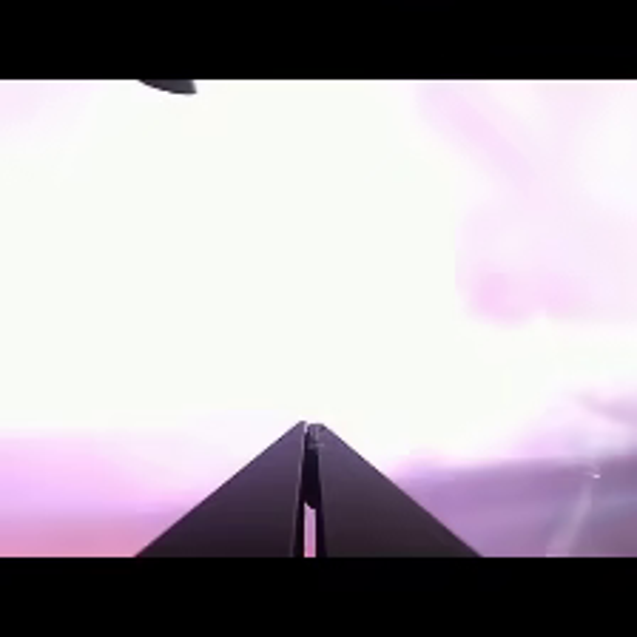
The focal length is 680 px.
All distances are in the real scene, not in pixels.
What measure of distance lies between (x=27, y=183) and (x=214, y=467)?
0.214m

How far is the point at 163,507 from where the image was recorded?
1.465 ft

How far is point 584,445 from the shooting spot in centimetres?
51.7

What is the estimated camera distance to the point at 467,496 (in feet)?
1.635

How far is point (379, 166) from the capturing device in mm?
466

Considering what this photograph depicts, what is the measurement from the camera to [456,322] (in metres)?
0.488

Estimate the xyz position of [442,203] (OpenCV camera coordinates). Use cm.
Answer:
(10.2, -8.9, 47.9)

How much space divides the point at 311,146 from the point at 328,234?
0.059 m

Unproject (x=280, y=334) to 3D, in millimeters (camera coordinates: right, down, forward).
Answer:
(-11, 3, 456)

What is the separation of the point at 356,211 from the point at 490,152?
0.359 feet

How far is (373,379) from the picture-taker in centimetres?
47.5

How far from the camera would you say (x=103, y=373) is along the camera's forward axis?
1.421ft

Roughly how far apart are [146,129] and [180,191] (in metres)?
0.043

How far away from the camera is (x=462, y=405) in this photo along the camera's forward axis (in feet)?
1.615

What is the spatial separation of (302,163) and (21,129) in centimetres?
17.5

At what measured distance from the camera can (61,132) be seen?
0.414 metres

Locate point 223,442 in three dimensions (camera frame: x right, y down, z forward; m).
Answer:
(-0.049, 0.075, 0.453)

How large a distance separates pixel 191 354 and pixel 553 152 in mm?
298
